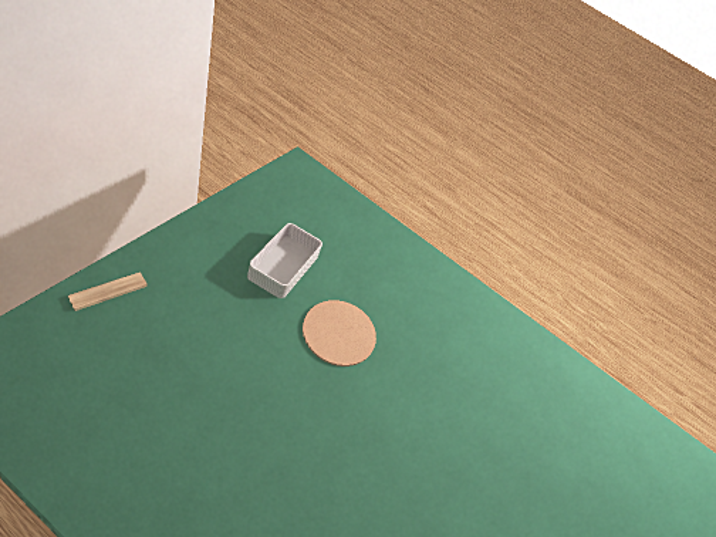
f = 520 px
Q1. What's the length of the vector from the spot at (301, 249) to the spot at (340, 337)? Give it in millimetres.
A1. 154

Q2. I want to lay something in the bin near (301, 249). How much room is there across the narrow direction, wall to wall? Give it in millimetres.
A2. 56

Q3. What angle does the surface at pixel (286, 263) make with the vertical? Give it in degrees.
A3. 90

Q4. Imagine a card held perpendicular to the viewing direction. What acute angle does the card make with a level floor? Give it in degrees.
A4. 43

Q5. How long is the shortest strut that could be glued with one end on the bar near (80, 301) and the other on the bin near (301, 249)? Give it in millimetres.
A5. 126

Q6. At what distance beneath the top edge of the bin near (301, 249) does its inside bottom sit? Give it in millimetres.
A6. 27

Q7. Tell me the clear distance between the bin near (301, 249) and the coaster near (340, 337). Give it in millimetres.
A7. 39

